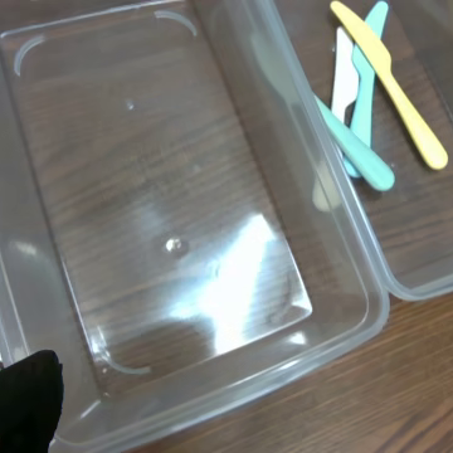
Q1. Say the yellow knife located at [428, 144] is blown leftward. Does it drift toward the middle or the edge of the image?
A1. the middle

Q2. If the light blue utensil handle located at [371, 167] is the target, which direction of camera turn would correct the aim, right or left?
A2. right

